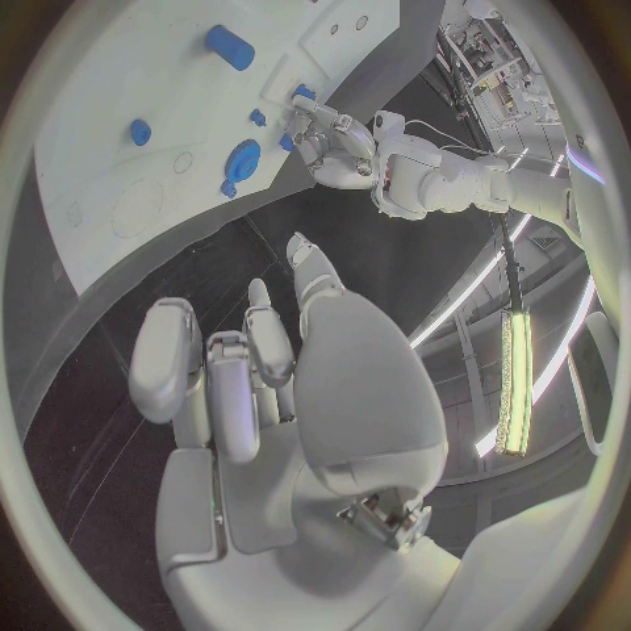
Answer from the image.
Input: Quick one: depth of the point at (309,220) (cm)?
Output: 93.0cm from the camera.
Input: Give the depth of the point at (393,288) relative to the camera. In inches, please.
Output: Roughly 43.1in.
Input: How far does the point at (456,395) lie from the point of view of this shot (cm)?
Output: Around 202.2cm.
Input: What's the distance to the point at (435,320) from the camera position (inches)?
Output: Maybe 77.8in.
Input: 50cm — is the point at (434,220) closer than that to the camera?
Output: no
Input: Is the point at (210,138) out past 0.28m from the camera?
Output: no
